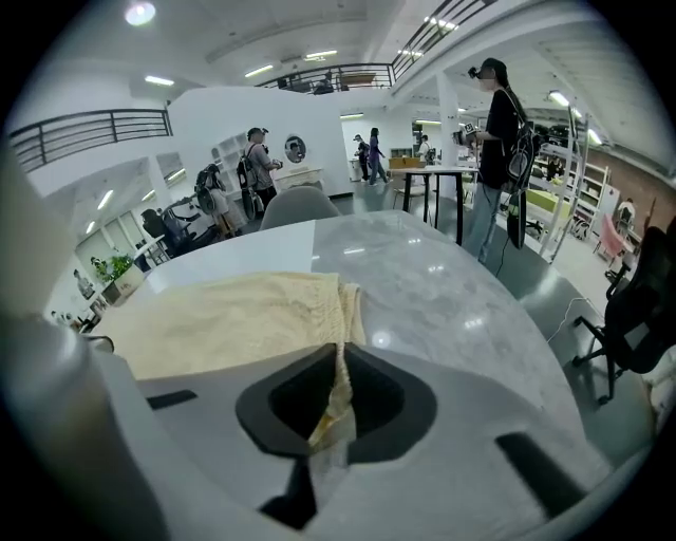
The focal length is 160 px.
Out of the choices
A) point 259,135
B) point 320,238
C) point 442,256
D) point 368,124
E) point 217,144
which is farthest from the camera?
point 368,124

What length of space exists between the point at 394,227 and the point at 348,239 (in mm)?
105

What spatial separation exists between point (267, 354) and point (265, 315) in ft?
0.13

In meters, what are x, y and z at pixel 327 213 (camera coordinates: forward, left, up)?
(0.641, 0.053, 0.215)

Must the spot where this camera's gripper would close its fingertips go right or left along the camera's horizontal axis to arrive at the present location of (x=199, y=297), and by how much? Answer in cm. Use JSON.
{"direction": "left", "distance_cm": 23.7}

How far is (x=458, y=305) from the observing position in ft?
0.51

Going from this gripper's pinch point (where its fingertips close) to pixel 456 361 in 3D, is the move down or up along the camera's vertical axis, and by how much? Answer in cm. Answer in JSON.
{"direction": "down", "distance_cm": 3.4}

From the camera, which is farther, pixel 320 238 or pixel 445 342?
pixel 320 238

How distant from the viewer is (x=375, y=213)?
401mm

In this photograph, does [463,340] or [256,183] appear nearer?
[463,340]

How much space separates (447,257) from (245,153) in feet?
8.60

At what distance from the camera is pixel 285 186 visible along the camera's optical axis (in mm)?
2987

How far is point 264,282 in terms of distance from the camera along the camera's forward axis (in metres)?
0.22

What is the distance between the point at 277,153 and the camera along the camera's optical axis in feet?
9.38

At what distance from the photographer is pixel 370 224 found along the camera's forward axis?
35.5 centimetres

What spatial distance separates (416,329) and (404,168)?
1.55 meters

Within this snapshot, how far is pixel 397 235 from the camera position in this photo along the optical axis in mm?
300

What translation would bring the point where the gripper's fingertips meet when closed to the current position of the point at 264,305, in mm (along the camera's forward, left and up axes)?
(52, 74, 10)

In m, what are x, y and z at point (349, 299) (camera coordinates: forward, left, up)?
(0.179, -0.010, -0.039)

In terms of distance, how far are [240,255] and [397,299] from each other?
363 millimetres

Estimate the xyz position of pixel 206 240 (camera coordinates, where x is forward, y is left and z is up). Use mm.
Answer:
(2680, 2746, 521)

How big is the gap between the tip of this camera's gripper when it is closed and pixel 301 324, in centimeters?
4.5

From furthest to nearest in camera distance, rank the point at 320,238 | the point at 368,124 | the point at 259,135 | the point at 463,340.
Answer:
the point at 368,124 > the point at 259,135 > the point at 320,238 > the point at 463,340

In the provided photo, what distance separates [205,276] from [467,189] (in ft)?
13.23

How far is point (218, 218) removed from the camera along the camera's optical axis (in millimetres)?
2938

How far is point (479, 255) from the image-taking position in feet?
3.77

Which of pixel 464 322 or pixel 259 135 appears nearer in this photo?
pixel 464 322
